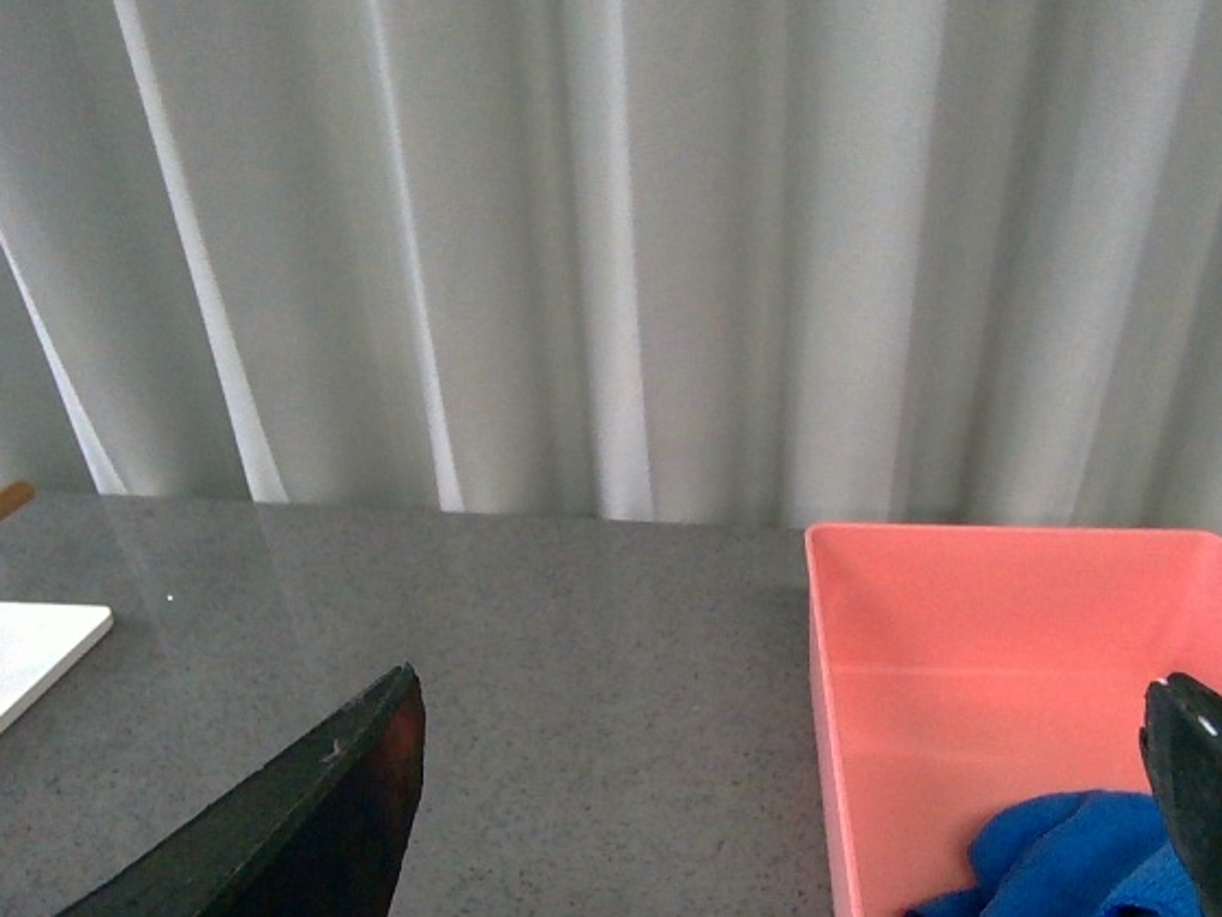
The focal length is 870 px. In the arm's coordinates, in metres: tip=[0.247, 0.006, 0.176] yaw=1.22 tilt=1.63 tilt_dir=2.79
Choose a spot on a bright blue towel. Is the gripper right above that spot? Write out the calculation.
Bright blue towel: pixel (1072, 904)
Going straight down, the gripper lands: below the picture
Offset right in the picture ≈ 0.133 m
Offset up in the picture ≈ 0.152 m
Picture right, in the arm's axes = (cos(yaw), sin(yaw)) = (cos(1.22), sin(1.22)) = (0.344, 0.939)
Picture up, in the arm's axes = (-sin(yaw), cos(yaw)) = (-0.939, 0.344)
Move = offset right × picture right + offset up × picture up = 0.133 × (0.344, 0.939) + 0.152 × (-0.939, 0.344) = (-0.097, 0.177) m
Target = tip + move = (0.247, 0.006) + (-0.097, 0.177) = (0.150, 0.183) m
Distance to move = √((-0.097)² + 0.177²) = 0.202 m
Lined up (within 0.02 m)? 0.202 ≥ 0.02, so no
